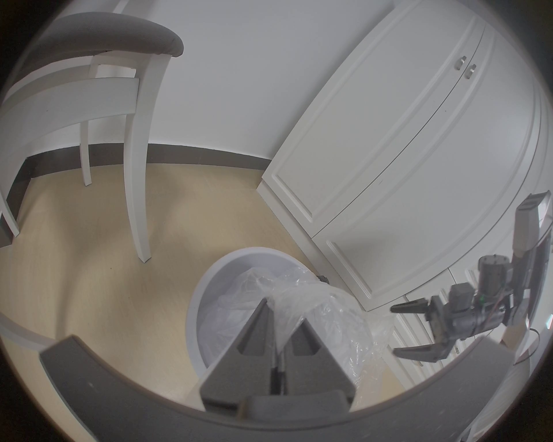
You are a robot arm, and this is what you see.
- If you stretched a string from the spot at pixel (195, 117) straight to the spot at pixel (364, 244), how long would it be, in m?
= 0.823
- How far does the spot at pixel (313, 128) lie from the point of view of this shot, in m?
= 0.533
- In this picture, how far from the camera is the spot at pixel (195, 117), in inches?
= 18.9
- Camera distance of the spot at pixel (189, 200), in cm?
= 50.9
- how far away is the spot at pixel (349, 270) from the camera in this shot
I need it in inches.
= 21.2
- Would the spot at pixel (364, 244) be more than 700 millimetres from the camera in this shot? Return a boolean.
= false
